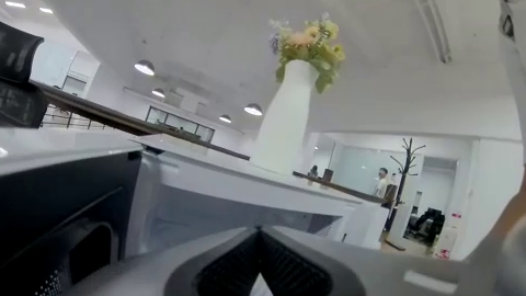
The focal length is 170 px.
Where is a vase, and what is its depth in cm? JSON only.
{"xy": [276, 152], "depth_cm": 30.8}
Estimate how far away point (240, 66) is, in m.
4.066
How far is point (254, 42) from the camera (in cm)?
316.0
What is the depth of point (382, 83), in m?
2.537
